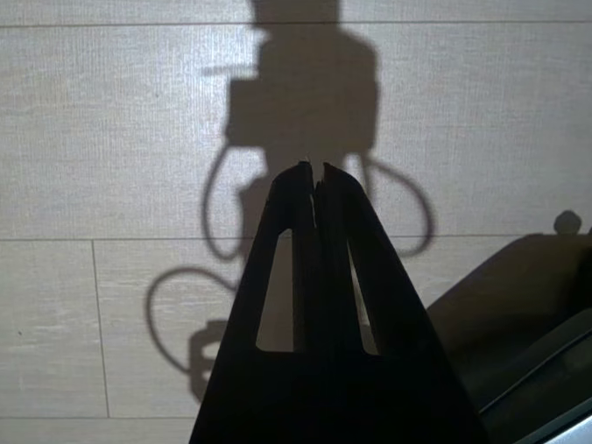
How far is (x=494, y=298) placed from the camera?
1.898ft

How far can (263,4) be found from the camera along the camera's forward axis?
1.614 ft

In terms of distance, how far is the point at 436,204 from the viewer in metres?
0.550

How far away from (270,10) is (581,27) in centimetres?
27.7

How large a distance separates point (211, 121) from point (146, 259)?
0.149 m

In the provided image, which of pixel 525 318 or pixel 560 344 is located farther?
pixel 525 318

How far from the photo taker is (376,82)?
1.693 ft

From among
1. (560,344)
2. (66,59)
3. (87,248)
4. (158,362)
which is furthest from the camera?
(158,362)

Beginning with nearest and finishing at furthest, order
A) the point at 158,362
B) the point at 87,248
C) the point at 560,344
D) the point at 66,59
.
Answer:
the point at 560,344 → the point at 66,59 → the point at 87,248 → the point at 158,362

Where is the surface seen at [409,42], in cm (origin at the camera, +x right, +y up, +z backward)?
(10.0, 16.0, -50.8)

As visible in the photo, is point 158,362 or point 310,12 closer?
point 310,12

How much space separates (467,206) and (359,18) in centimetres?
20.3

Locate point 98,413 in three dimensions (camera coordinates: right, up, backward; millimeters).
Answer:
(-209, -202, -591)

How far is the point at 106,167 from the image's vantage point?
1.709 feet

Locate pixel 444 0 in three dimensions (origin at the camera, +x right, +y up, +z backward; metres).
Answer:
(0.130, 0.194, -0.500)

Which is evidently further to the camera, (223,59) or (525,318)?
(525,318)

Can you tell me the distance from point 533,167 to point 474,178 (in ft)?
0.185

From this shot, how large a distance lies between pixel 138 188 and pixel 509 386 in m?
0.351

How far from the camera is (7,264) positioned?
0.541 m

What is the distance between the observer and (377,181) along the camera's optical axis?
0.541m

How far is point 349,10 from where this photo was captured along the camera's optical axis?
0.498 meters

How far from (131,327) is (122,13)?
0.984ft

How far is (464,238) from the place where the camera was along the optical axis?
0.561 m
